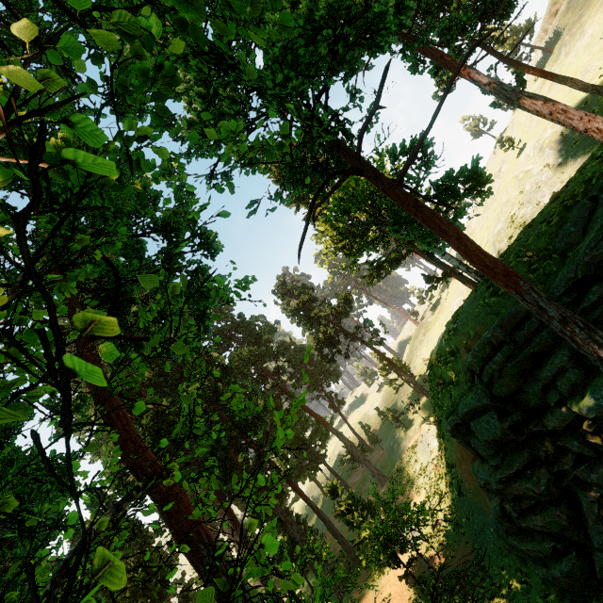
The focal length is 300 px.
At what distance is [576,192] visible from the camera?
11.5 metres

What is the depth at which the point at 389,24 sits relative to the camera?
912cm

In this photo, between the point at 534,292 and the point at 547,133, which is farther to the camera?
the point at 547,133

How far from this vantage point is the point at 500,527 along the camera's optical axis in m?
12.6

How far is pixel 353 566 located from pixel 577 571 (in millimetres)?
21468

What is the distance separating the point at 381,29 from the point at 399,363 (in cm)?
3826

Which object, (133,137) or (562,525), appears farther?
(562,525)

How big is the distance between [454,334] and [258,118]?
13451 mm

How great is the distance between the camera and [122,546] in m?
32.6

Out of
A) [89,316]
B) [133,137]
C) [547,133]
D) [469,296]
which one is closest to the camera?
[89,316]

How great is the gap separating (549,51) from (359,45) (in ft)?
193

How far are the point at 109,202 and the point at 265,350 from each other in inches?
1626

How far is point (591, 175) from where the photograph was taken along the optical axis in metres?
11.3

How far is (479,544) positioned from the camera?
14836 mm

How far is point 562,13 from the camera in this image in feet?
156

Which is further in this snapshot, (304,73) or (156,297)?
(304,73)

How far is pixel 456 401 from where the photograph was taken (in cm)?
1534

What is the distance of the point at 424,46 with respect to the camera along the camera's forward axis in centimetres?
1200

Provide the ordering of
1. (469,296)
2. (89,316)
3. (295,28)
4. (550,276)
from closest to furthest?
(89,316)
(295,28)
(550,276)
(469,296)

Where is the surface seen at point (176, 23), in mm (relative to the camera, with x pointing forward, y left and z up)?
(1771, 733, 1635)

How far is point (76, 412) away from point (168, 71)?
12.1 metres

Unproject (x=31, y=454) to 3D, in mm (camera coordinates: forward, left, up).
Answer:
(15875, 14213, -8062)

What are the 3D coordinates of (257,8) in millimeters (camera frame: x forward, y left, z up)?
(2133, 310, 2076)
